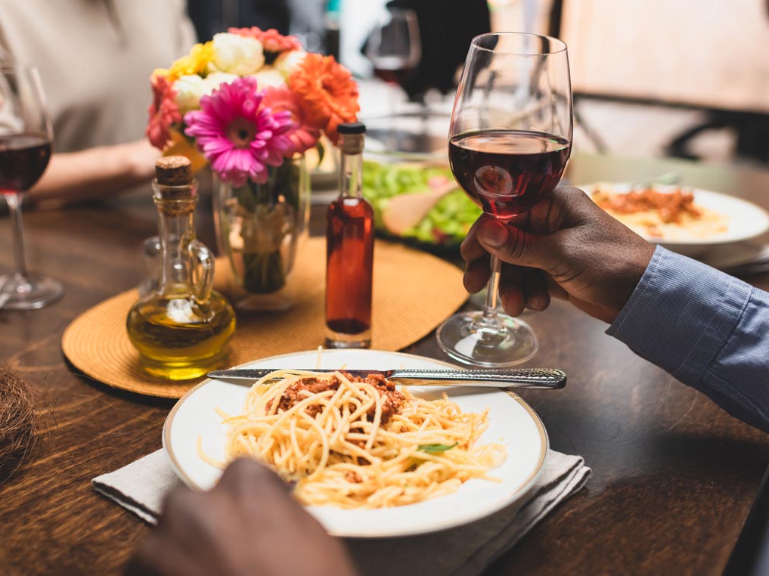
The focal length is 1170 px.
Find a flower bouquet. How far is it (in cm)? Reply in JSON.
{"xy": [252, 139], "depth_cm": 98.4}
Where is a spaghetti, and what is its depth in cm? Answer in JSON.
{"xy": [359, 438], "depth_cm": 77.5}
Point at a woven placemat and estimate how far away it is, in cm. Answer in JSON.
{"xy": [278, 333], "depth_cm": 103.3}
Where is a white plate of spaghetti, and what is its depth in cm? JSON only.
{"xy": [364, 442], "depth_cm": 77.9}
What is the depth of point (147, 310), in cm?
92.9
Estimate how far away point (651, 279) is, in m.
0.876
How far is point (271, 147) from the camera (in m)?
0.981
